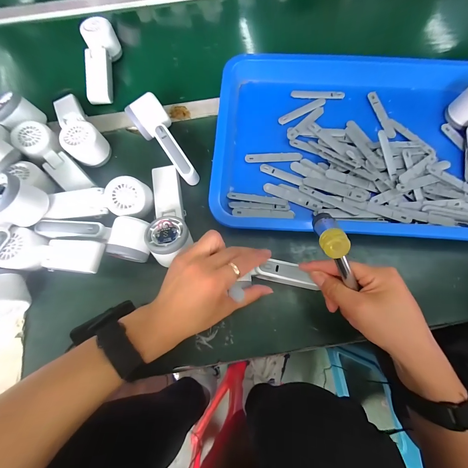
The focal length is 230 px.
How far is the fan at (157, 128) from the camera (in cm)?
37.2
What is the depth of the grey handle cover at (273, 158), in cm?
38.7
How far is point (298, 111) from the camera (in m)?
0.412
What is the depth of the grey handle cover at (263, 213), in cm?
35.6
